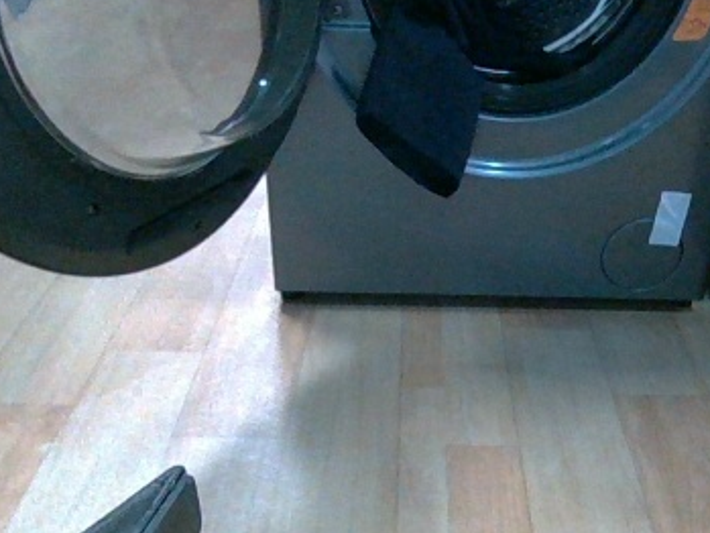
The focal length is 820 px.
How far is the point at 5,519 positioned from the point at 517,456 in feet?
1.748

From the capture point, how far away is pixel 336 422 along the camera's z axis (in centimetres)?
94.0

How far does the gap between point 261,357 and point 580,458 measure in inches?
16.46

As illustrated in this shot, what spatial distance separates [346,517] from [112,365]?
386 millimetres

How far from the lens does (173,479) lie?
0.315 ft

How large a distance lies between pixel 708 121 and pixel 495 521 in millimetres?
549

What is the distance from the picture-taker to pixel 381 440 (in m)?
0.913

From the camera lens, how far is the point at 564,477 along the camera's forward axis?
33.84 inches

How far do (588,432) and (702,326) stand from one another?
31.8cm

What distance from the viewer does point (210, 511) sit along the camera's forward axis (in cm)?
81.9

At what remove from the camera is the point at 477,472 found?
0.867m

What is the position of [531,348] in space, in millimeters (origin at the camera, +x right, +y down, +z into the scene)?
(237, 110, 1067)

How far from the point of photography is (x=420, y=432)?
3.028 feet

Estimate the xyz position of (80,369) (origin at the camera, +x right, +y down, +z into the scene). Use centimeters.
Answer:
(-33.3, 12.8, 102.4)

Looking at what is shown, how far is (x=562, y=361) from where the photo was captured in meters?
1.042

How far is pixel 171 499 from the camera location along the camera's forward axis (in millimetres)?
94

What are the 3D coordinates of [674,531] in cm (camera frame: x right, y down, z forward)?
(33.0, 27.4, 78.9)
